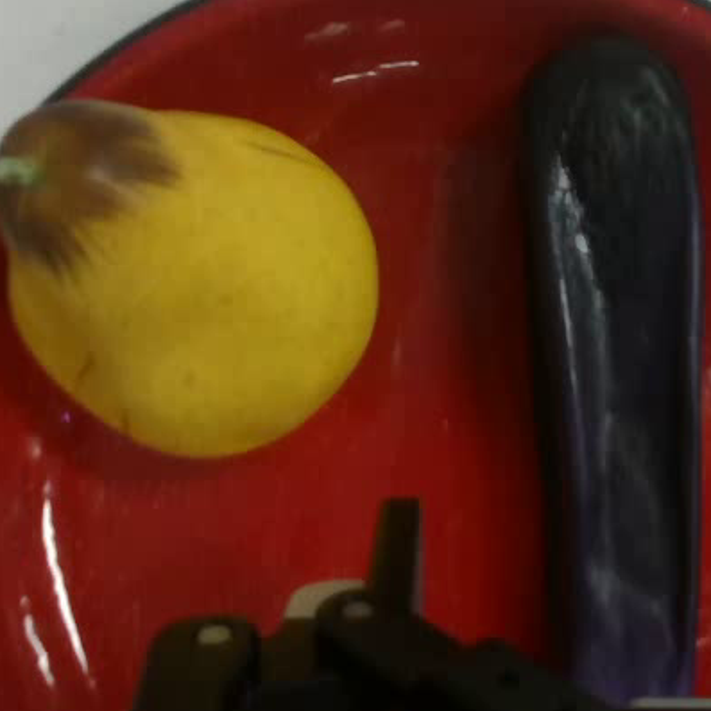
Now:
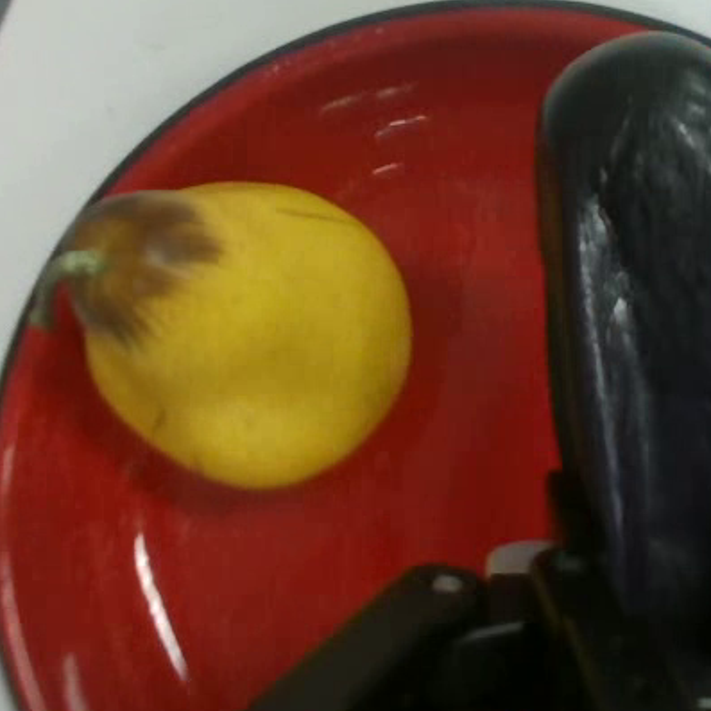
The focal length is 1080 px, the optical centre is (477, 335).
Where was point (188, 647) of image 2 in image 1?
[91, 635]
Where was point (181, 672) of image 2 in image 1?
[80, 664]
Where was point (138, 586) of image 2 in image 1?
[41, 561]
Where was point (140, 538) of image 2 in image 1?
[49, 506]
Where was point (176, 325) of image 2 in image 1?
[116, 253]
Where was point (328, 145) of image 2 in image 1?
[301, 88]
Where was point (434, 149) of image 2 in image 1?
[416, 105]
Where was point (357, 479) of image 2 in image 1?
[300, 459]
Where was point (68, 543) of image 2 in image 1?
out of view
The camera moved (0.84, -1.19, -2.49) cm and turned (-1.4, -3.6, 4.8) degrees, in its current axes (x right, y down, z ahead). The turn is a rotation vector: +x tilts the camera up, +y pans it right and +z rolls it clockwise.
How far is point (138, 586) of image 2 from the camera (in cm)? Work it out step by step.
Match in image 1: (41, 561)
Lens distortion: small
Without the rotation = (41, 561) rotated by (1.4, 3.6, -4.8) degrees = (139, 561)
Parallax in y = 561 - 586 = -25 px
Pixels from centre = 561 - 335 = 226 px
Depth = (focal length * move down - pixels from centre * move ahead) / parallax = (1080 * (-1.19) - 226 * (-2.49)) / (-25) = (-1285.2 - (-562.74)) / (-25) = -722.46 / (-25) = 28.9 cm
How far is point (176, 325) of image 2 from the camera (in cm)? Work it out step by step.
Match in image 1: (116, 253)
Lens distortion: small
Without the rotation = (116, 253) rotated by (1.4, 3.6, -4.8) degrees = (183, 255)
Parallax in y = 255 - 325 = -70 px
Pixels from centre = 255 - 335 = -80 px
Depth = (focal length * move down - pixels from centre * move ahead) / parallax = (1080 * (-1.19) - (-80) * (-2.49)) / (-70) = (-1285.2 - 199.2) / (-70) = -1484.4 / (-70) = 21.2 cm
